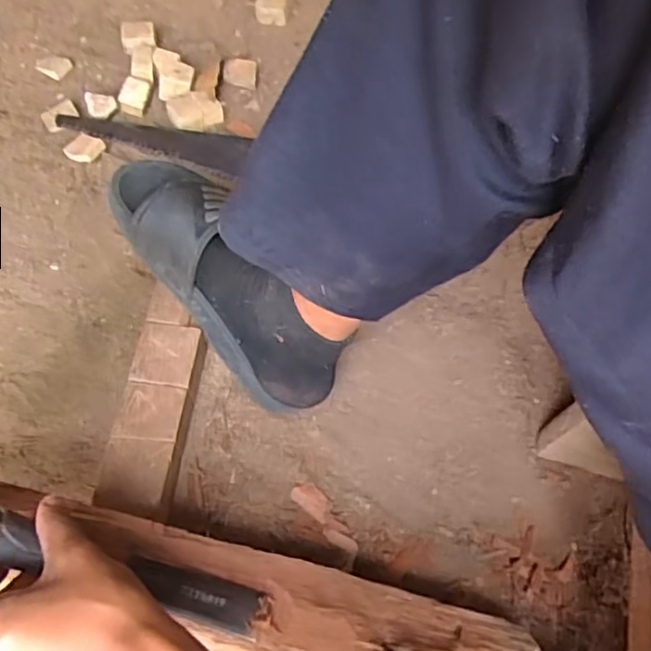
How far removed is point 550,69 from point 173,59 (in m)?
0.65

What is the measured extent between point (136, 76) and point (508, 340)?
53.3 cm

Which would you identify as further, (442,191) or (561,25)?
(442,191)

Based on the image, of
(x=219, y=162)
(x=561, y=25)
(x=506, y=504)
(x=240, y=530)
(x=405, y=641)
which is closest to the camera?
(x=561, y=25)

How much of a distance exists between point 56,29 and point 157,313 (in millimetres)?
473

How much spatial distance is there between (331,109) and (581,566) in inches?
16.73

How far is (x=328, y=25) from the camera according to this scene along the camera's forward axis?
265mm

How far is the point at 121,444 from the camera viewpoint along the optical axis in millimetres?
484

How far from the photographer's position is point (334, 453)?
0.54 m

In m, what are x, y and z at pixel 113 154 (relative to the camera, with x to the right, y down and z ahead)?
(-0.236, -0.191, 0.701)

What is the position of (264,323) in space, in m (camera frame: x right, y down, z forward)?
(-0.045, -0.002, 0.466)

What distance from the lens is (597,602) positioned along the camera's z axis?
500 millimetres

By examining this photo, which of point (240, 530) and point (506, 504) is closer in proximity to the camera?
point (240, 530)

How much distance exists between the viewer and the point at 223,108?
752 millimetres

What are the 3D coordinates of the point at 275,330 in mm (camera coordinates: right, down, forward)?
(-36, 4, 455)

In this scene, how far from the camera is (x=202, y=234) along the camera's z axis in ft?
1.67

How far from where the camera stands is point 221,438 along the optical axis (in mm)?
522

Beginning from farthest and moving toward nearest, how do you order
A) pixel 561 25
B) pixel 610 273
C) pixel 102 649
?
pixel 102 649 > pixel 610 273 > pixel 561 25

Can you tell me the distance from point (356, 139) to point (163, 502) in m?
0.32

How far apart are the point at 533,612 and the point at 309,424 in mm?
228

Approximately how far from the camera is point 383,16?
232 millimetres

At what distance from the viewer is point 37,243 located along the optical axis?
0.63m

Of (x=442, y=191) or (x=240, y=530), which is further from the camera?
(x=240, y=530)
